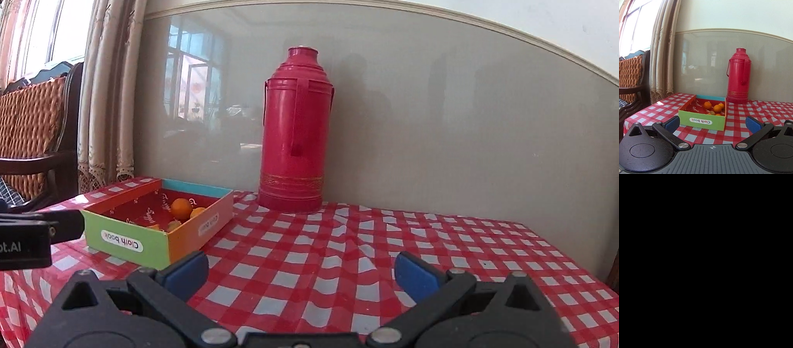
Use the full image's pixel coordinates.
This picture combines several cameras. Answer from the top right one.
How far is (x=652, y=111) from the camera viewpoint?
43.2 centimetres

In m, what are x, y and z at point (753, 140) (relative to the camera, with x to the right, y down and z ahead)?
(0.034, 0.040, 0.061)

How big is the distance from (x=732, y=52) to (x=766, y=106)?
0.47 m

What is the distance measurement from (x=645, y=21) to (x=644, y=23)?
46mm

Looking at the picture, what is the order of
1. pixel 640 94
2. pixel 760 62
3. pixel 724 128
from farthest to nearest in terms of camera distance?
pixel 640 94, pixel 760 62, pixel 724 128

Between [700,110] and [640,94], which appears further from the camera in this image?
[640,94]

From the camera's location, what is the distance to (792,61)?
598mm

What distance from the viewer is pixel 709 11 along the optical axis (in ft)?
2.40

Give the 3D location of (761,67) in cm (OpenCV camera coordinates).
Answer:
(42.5, -16.0, 68.7)

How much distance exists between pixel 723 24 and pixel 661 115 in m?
0.80

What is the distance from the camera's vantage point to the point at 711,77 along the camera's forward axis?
79.6 cm

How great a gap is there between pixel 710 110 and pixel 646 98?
641 mm

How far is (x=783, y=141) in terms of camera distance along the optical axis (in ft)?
0.16

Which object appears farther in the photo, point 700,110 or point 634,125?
point 700,110

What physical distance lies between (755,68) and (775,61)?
19.4cm

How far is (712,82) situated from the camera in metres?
0.80

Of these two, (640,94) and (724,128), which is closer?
(724,128)

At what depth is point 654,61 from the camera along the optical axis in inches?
28.49

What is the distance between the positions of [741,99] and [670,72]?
23.32 inches

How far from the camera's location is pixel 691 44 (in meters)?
0.80

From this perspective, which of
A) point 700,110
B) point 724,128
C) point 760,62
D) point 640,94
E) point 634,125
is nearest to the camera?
point 634,125

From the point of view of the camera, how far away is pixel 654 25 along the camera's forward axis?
71.7 cm

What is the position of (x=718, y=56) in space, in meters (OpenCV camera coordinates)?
(0.094, -0.239, 0.761)
